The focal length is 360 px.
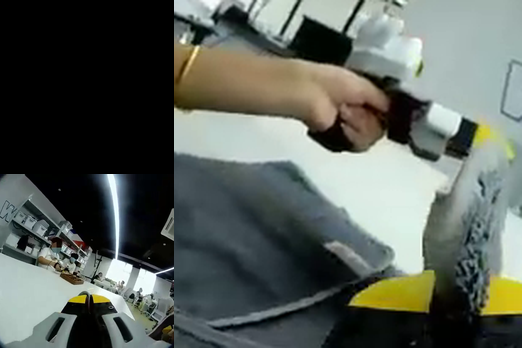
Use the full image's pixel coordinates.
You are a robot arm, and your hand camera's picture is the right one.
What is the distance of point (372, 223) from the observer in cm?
54.3

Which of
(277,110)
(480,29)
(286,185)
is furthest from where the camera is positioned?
(480,29)

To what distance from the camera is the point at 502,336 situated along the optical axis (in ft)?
0.24

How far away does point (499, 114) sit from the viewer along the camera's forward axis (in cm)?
273.3

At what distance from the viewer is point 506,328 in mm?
75

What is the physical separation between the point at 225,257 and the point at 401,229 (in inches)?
13.37

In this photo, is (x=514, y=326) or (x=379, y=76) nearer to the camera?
(x=514, y=326)

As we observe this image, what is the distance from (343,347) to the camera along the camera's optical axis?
7.5 cm

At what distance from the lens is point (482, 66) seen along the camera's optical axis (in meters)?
2.79

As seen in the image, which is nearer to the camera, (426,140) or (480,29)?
(426,140)

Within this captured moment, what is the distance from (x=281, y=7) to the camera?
15.119 ft

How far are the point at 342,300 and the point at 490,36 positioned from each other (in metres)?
2.95

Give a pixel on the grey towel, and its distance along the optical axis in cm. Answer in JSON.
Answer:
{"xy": [203, 233], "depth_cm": 30.4}

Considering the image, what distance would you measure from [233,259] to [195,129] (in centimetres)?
30.3

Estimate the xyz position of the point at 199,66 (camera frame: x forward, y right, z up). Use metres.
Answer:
(0.286, -0.134, 0.085)

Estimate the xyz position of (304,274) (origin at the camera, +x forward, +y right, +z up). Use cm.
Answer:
(32.7, -4.3, -9.4)

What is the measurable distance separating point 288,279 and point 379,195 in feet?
1.31

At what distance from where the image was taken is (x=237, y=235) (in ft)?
1.08
